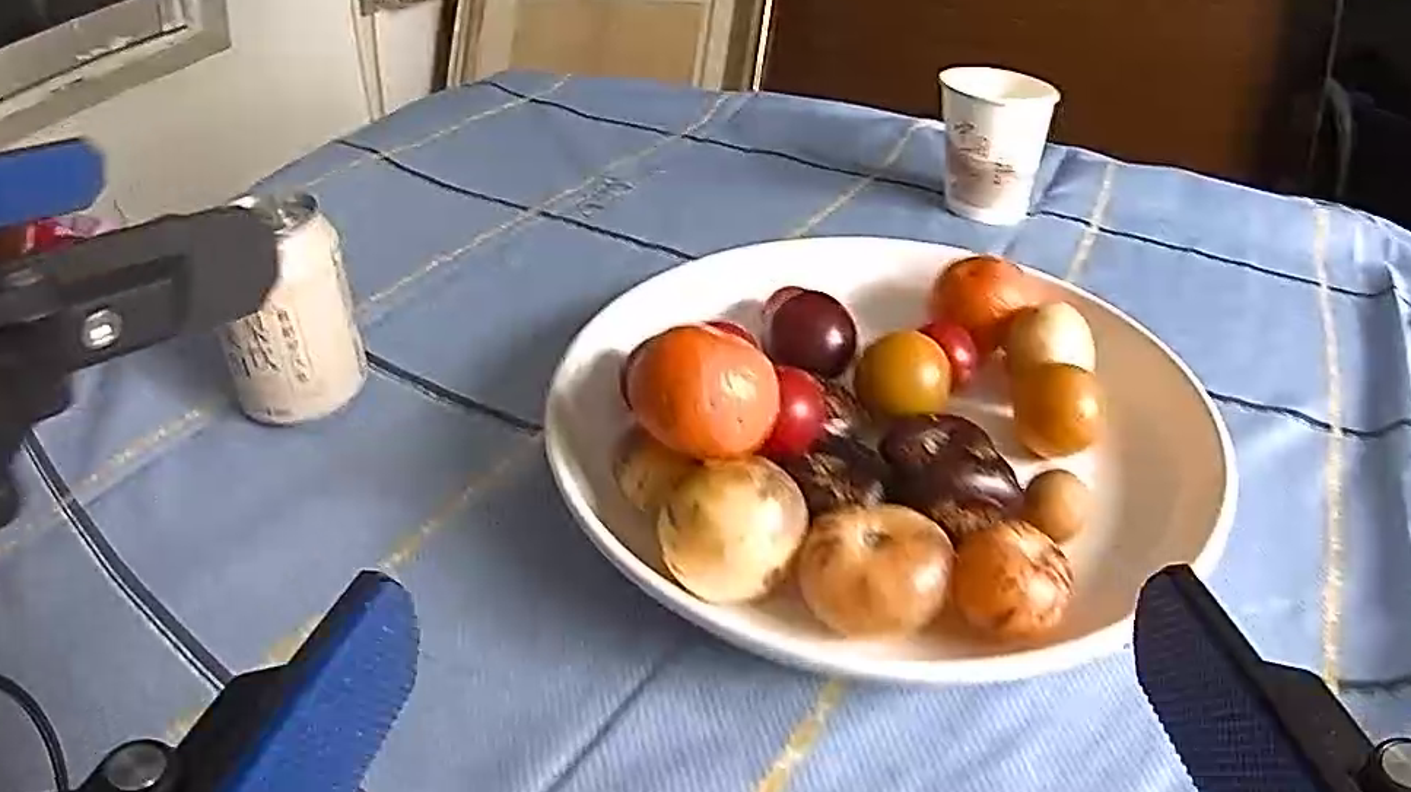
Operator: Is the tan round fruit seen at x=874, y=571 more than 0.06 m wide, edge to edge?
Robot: no
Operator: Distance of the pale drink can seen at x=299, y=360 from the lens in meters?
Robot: 0.341 m
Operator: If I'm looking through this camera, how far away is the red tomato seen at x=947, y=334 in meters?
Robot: 0.373 m
